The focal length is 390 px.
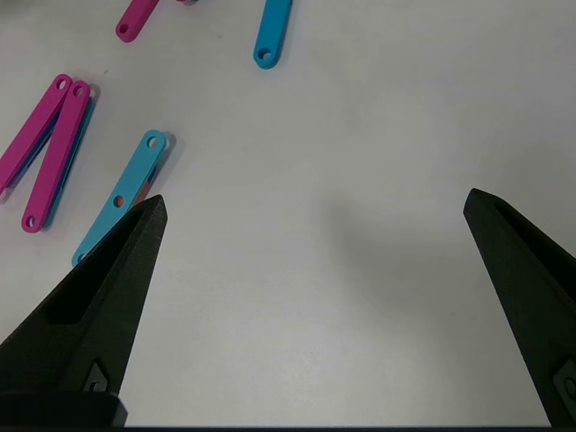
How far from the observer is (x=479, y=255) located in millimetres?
225

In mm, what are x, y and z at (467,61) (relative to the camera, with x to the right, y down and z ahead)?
(115, -99, 250)

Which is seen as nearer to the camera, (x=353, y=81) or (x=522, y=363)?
(x=522, y=363)

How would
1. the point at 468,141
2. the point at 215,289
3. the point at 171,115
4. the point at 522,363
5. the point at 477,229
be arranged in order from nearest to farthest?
the point at 477,229
the point at 522,363
the point at 468,141
the point at 215,289
the point at 171,115

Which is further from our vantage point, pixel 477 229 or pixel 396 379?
pixel 396 379

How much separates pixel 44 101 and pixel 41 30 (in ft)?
0.289

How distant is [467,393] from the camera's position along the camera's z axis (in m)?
0.212

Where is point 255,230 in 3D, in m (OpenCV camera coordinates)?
(-0.022, 0.010, 0.264)

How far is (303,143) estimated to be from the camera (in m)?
0.267

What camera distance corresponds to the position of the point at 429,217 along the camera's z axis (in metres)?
0.236

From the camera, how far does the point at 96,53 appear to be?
335 mm

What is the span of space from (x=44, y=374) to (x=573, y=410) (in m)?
0.098

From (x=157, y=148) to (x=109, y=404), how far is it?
9.66 inches

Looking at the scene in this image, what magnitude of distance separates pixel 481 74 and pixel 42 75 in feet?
1.175

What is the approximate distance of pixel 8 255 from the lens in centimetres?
31.8

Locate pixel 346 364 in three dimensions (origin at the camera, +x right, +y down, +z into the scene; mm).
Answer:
(35, 88, 231)

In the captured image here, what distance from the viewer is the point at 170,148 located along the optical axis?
29.5 centimetres

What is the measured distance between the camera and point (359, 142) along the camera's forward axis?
257 millimetres

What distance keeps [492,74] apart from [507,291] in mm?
195

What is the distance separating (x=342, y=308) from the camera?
0.238 m

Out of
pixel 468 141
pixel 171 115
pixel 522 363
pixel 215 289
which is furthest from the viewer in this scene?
pixel 171 115

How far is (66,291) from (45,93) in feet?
1.017

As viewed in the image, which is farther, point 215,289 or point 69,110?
point 69,110
